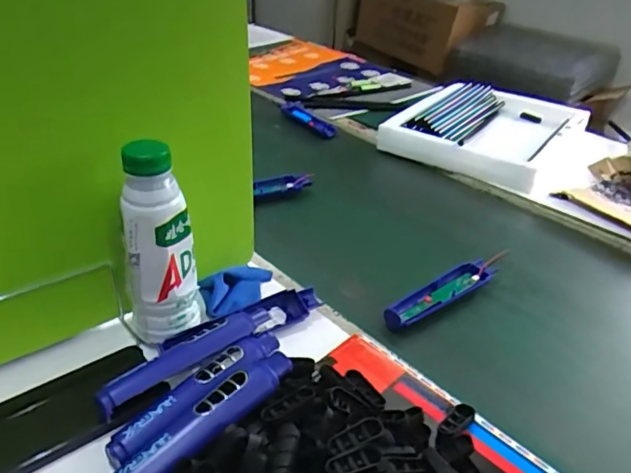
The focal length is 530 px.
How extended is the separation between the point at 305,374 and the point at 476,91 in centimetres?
91.2

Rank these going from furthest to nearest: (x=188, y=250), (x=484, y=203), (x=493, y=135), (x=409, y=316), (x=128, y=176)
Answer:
(x=493, y=135)
(x=484, y=203)
(x=409, y=316)
(x=188, y=250)
(x=128, y=176)

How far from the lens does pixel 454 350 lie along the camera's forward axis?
23.76 inches

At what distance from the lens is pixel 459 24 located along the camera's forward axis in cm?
254.8

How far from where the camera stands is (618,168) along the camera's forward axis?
3.127 ft

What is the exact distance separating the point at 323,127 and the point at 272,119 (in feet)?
0.344

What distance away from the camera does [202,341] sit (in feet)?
1.594

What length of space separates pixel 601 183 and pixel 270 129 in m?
0.601

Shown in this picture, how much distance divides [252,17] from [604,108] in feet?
5.658

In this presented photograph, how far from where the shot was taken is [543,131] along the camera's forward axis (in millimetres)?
1075

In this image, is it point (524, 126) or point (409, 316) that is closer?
point (409, 316)

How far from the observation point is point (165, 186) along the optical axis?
45.5 centimetres

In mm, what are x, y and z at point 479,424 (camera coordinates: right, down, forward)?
(140, 160, 456)

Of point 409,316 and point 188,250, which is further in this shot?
point 409,316

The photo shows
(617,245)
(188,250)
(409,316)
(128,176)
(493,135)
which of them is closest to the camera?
(128,176)

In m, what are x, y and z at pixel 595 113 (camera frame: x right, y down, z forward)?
(1.306, -0.575, 2.491)

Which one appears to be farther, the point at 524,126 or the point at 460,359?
the point at 524,126

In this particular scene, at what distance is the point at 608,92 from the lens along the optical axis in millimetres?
2479

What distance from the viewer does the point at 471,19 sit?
2637 mm

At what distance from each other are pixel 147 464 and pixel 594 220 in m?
0.725

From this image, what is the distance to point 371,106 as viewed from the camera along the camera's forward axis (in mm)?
1251

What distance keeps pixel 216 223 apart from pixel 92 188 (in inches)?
6.83

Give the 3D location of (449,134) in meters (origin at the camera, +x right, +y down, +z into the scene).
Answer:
(0.259, -0.196, 1.031)
